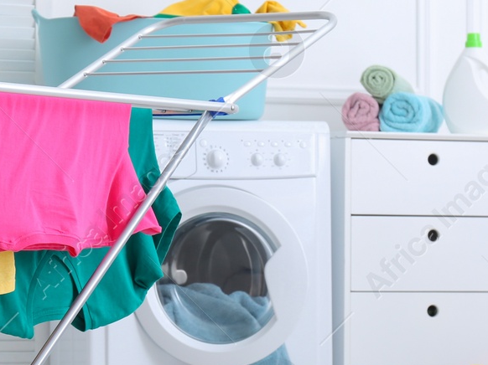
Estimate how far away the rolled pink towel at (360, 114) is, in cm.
333.0
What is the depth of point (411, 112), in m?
3.330
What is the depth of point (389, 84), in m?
3.367
